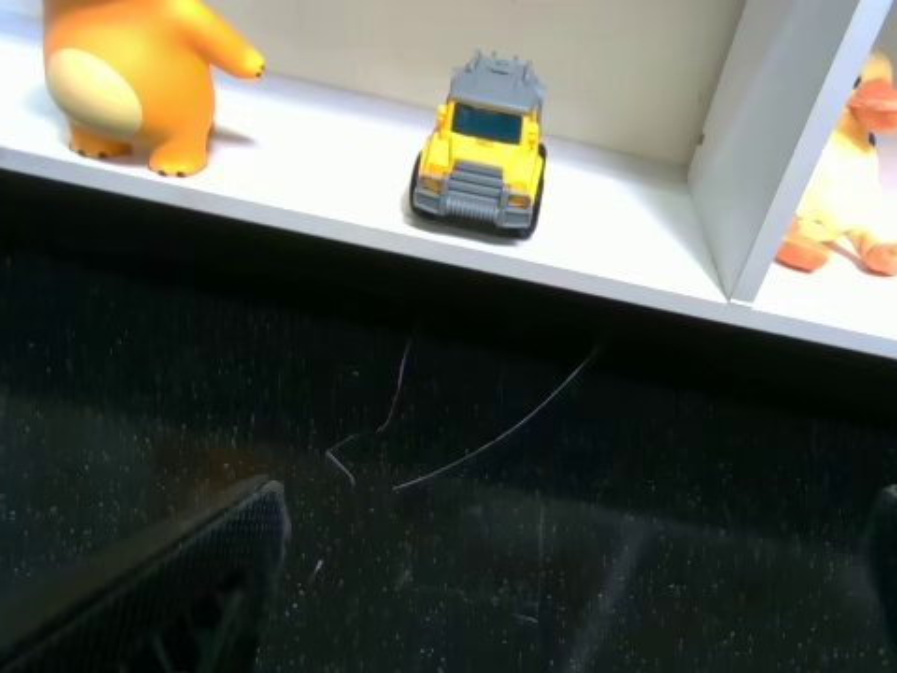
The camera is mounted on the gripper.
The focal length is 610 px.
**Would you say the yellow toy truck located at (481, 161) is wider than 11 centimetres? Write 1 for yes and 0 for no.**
0

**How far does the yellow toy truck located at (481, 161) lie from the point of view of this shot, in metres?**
I'd estimate 0.27 metres.

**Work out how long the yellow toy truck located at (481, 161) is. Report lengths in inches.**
It comes to about 3 inches.

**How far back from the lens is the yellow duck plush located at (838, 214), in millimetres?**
Close to 351 millimetres.

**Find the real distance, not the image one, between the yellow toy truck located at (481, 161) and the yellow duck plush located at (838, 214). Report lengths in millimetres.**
Somewhere around 214 millimetres.

